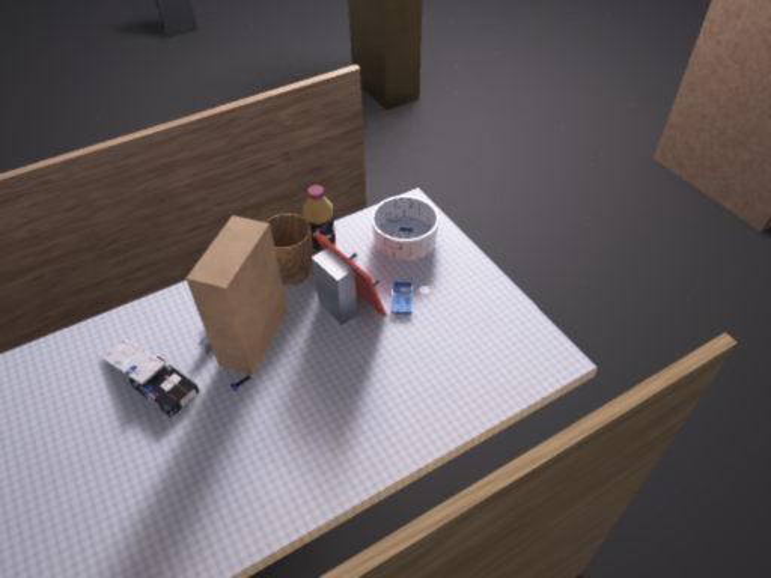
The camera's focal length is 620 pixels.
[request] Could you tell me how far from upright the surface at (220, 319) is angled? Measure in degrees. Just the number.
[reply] 0
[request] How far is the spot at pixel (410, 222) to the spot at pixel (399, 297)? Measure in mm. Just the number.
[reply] 218
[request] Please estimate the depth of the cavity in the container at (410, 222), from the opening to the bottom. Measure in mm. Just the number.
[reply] 54
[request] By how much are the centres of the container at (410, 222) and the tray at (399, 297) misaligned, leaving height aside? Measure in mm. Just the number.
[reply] 175
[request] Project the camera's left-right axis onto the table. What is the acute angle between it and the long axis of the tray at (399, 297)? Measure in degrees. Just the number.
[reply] 88
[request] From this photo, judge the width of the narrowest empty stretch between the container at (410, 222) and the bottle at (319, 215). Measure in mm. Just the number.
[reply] 78
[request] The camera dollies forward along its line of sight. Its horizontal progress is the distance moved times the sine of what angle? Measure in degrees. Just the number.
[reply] 42
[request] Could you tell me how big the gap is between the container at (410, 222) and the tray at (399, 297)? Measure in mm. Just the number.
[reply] 68
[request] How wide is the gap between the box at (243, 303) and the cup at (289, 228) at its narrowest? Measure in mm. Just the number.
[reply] 54
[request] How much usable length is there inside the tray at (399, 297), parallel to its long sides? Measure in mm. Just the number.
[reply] 71
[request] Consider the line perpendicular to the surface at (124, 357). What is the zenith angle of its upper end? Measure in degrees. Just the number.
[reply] 14
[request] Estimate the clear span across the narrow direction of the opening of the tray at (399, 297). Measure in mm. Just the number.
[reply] 35
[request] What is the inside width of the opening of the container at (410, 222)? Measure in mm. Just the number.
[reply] 131
